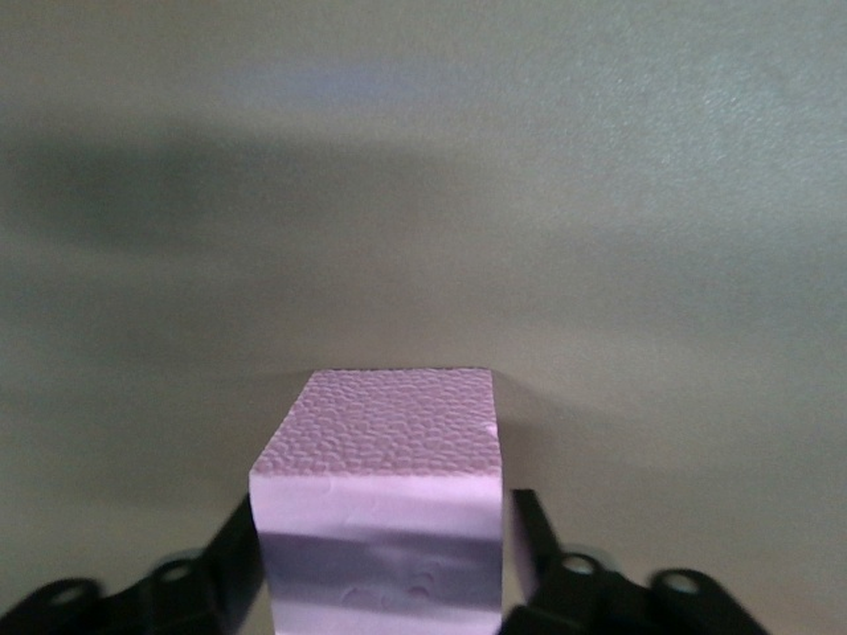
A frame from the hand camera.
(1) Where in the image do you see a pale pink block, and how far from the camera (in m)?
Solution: column 384, row 509, 0.117 meters
